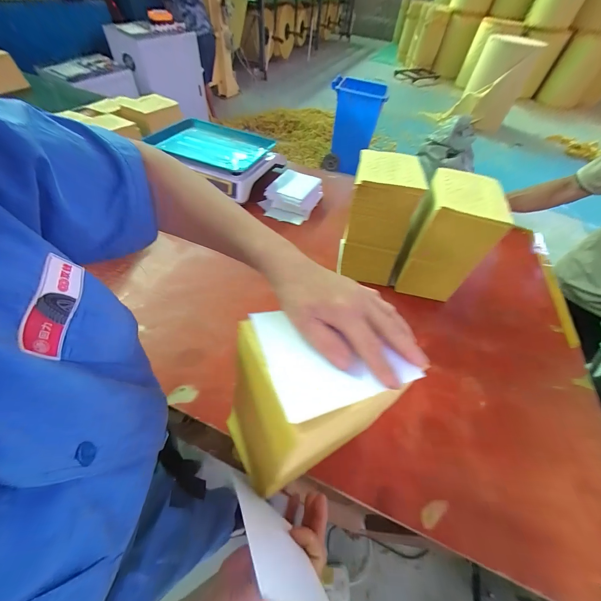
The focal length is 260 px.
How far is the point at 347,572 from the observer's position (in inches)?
36.59

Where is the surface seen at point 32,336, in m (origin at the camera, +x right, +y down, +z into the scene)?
(-0.185, 0.025, 0.181)

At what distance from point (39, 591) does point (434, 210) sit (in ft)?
1.936

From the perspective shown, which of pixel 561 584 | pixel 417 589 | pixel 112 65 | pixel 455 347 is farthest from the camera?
pixel 112 65

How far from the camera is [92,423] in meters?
0.201

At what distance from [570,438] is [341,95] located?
2519mm

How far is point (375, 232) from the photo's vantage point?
53.0 cm

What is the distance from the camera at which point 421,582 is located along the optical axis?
91.9 centimetres

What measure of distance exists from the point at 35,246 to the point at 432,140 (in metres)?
2.685

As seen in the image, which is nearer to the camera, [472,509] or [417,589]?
[472,509]

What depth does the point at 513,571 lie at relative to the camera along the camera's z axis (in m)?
0.320

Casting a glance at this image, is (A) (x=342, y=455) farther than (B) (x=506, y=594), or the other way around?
(B) (x=506, y=594)

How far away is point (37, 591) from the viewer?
16.0 cm

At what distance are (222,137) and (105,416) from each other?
86.5 centimetres

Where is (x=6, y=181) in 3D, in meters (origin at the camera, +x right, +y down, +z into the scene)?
(-0.192, -0.078, 0.171)

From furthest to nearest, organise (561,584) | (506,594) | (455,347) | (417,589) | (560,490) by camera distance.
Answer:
(417,589), (506,594), (455,347), (560,490), (561,584)

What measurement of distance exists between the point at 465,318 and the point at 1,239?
69.7 cm

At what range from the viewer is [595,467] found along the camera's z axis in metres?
0.404

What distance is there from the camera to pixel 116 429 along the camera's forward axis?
0.217 meters

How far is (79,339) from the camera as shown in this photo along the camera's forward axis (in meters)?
0.208

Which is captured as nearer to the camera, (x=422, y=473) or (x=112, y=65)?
(x=422, y=473)

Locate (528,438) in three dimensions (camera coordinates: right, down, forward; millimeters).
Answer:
(367, 222, 422)

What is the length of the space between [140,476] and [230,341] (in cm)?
28.0
